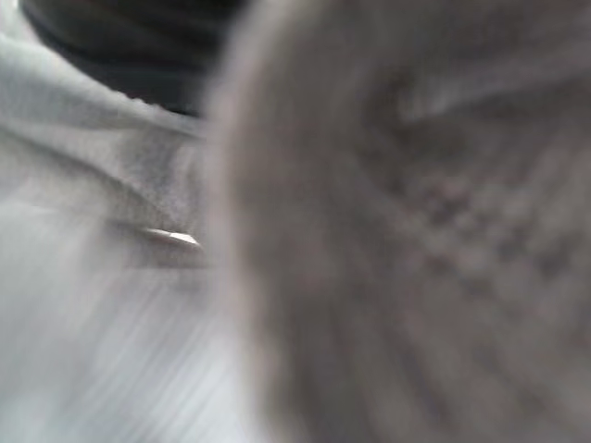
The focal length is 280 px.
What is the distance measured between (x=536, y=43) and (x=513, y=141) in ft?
0.054

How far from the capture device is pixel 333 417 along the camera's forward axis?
0.048 metres

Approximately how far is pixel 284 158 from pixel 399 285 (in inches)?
1.26

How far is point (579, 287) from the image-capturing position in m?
0.053

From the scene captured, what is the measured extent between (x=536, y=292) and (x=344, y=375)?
38 millimetres

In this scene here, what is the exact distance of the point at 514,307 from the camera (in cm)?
4.9

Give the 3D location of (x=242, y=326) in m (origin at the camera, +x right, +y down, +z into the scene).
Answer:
(-0.009, 0.018, 0.049)

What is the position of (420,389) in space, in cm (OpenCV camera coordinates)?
(2.2, 3.0, 4.7)

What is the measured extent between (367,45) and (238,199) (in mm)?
31

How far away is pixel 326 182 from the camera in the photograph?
53mm

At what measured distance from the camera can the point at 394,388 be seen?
1.89 inches

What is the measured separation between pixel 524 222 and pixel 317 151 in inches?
1.65

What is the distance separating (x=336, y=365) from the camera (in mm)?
51

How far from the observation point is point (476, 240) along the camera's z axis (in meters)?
0.052

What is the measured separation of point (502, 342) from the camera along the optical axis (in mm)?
48

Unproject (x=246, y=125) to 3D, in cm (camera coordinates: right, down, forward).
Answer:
(-0.8, -1.5, 4.6)

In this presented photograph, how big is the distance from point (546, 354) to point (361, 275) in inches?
1.35

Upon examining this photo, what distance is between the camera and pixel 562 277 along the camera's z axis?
4.8 centimetres
